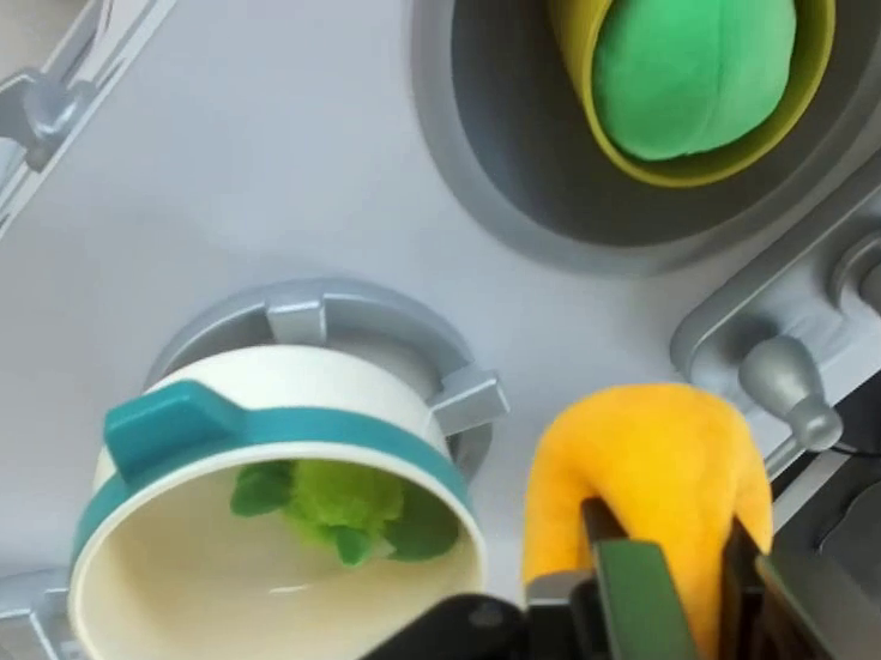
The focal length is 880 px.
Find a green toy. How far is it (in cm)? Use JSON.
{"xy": [691, 61], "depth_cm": 24.3}
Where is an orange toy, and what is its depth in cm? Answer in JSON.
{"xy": [647, 447], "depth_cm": 15.3}
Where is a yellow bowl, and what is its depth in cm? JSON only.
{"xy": [664, 171], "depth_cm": 27.8}
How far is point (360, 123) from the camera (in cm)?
26.6
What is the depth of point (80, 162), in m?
0.255
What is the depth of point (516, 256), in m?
0.309
